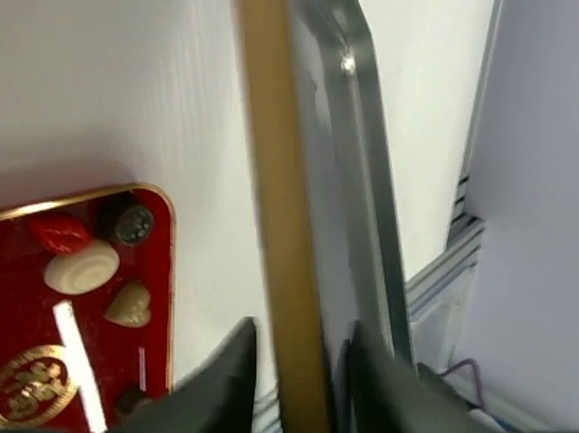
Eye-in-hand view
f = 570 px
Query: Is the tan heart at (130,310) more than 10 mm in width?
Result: Yes
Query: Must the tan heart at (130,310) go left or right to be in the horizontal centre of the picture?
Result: Right
